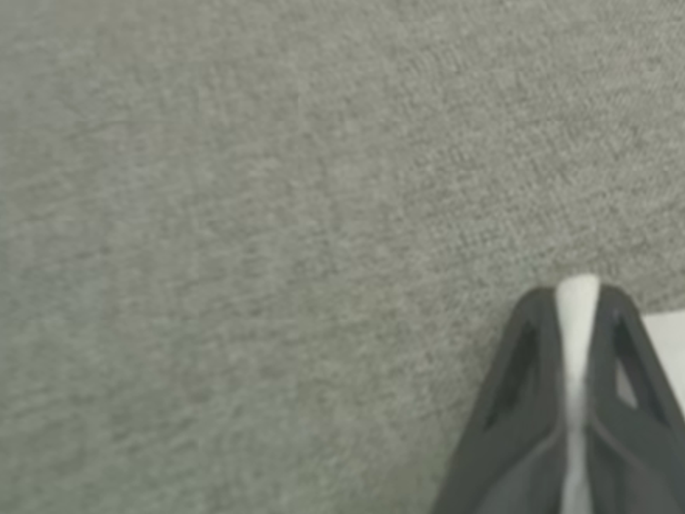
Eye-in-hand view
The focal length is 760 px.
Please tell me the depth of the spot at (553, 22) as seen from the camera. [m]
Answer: ~0.113 m
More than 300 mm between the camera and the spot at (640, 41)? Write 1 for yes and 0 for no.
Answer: 0
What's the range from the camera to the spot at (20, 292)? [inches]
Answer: ~4.1 in
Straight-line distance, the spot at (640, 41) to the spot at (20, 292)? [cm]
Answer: ~8.8 cm
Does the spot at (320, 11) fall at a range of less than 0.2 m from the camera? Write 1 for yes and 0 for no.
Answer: 1
